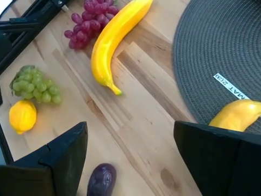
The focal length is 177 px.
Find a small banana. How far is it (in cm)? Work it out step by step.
Pixel: (248, 111)
Endpoints: (247, 99), (247, 127)
Size in pixels = 127 − 99 = 28 px
Real size ≈ 3.5 cm
Depth = focal length × real size ÷ size in pixels = 177 × 3.5 ÷ 28 = 22.1 cm
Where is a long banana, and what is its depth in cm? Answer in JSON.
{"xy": [107, 41], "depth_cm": 32.2}
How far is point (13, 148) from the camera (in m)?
0.391
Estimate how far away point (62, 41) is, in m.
0.412
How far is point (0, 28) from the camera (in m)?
0.394
